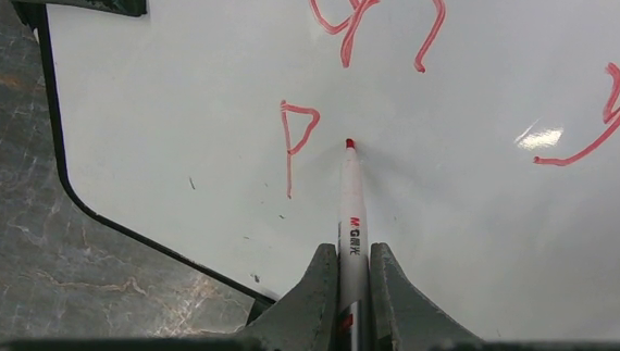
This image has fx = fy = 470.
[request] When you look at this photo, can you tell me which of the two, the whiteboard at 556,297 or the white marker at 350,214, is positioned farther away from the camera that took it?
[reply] the whiteboard
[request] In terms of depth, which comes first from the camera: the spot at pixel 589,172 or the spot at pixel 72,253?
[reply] the spot at pixel 589,172
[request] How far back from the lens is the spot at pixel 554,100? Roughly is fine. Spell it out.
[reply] fifteen centimetres
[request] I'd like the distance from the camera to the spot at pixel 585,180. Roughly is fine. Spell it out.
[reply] sixteen centimetres
